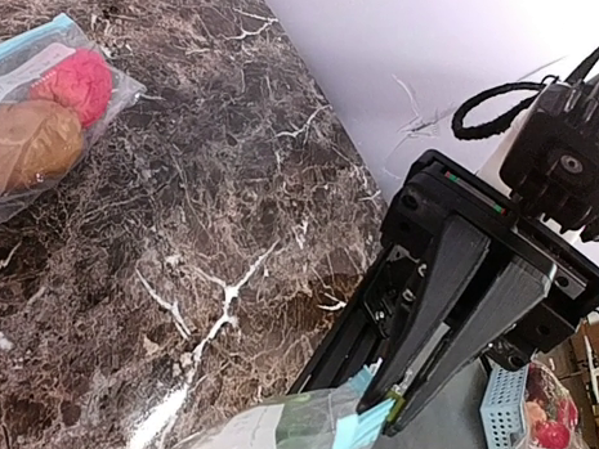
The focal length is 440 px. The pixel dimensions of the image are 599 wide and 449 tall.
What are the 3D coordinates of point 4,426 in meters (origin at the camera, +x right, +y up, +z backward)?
(-0.182, -0.120, -0.208)

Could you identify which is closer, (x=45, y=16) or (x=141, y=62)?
(x=45, y=16)

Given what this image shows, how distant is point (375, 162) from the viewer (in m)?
0.808

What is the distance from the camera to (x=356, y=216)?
25.34 inches

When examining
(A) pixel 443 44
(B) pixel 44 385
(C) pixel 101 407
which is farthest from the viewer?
(A) pixel 443 44

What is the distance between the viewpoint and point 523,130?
0.375 ft

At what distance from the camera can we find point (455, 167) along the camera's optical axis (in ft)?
0.603

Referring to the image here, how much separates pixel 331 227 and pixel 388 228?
14.72 inches

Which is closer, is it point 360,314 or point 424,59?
point 360,314

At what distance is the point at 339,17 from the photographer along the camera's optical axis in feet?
2.363

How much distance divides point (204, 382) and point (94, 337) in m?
0.102

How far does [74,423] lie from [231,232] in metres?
0.239

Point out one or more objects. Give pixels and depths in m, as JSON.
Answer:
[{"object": "red-pink ball", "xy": [71, 80], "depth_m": 0.273}, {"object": "brown-orange bun", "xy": [19, 146], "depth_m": 0.232}, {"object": "marble table", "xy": [197, 232], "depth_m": 0.398}]

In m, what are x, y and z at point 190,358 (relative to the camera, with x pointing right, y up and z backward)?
(-0.089, -0.108, -0.339)

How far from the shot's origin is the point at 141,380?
29.8cm

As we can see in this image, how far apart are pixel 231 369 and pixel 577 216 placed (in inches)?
12.26

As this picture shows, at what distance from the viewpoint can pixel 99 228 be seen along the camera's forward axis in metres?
0.319

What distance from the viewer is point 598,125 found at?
95mm
